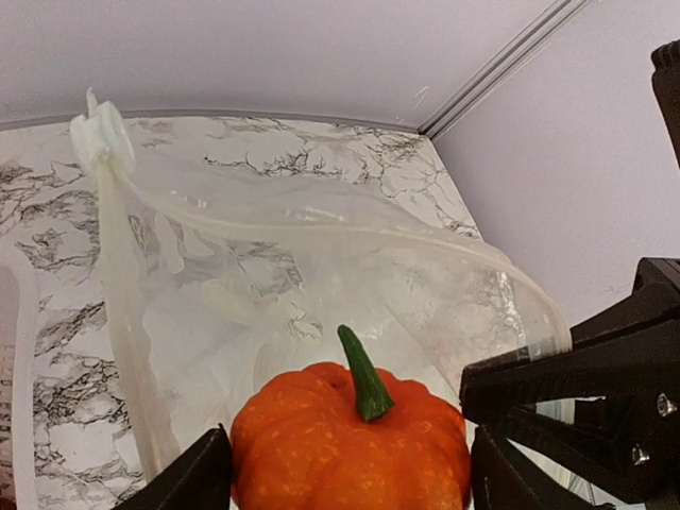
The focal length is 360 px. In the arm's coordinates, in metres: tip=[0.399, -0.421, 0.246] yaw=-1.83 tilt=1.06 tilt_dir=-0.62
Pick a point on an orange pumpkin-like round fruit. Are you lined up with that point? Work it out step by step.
Orange pumpkin-like round fruit: at (351, 440)
Where the gripper would land if it went straight down: (350, 448)
Gap right in the image ≈ -0.010 m
Gap up in the image ≈ 0.002 m
Image right, in the arm's axes = (cos(yaw), sin(yaw)) = (cos(-1.83), sin(-1.83)) = (-0.256, -0.967)
Image up, in the arm's axes = (-sin(yaw), cos(yaw)) = (0.967, -0.256)
Move = gap right * image right + gap up * image up = -0.010 * (-0.256, -0.967) + 0.002 * (0.967, -0.256) = (0.004, 0.009) m
New position = tip + move = (0.399, -0.421) + (0.004, 0.009) = (0.403, -0.412) m
Length of the move = sqrt(0.004^2 + 0.009^2) = 0.010 m
Lined up (within 0.02 m)? 0.010 < 0.02, so yes
